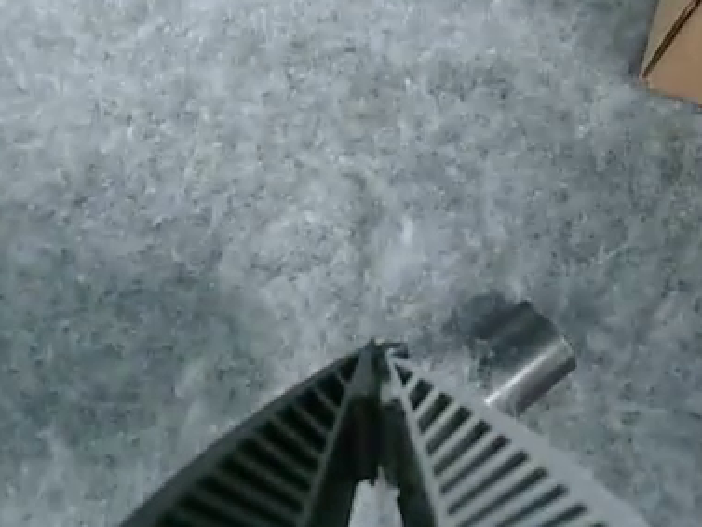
camera depth of the loose sleeve at (524, 354) ... 15.8 cm
camera depth of the spot at (572, 339) ... 16.9 cm
camera depth of the spot at (311, 10) ... 18.8 cm
camera depth of the spot at (635, 397) ... 16.6 cm
camera depth of the spot at (17, 362) ... 17.4 cm
camera depth of the spot at (354, 283) ... 17.4 cm
depth order the spot at (136, 302) vs the spot at (278, 516) - farther ... The spot at (136, 302)
